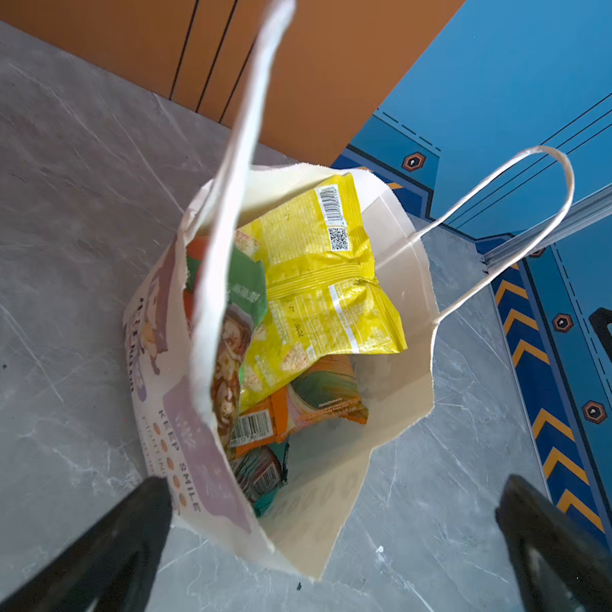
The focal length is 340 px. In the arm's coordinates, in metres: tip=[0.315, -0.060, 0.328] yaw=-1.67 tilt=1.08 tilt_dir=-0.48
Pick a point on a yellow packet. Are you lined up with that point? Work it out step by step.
Yellow packet: pixel (333, 313)
Spot straight below the gripper: (243, 501)
Error right in the picture: about 0.058 m
Error up in the picture: about 0.105 m
Picture right, in the arm's axes = (cos(yaw), sin(yaw)) = (cos(-1.67), sin(-1.67)) = (-0.099, -0.995)
Picture up, in the arm's axes = (-sin(yaw), cos(yaw)) = (0.995, -0.099)
Move = error right * picture right + error up * picture up = 0.058 * (-0.099, -0.995) + 0.105 * (0.995, -0.099) = (0.099, -0.068) m
Target = tip + move = (0.315, -0.060) + (0.099, -0.068) = (0.414, -0.128) m
Distance to move = sqrt(0.099^2 + (-0.068)^2) = 0.120 m
Lined up (within 0.02 m)? 0.120 >= 0.02, so no
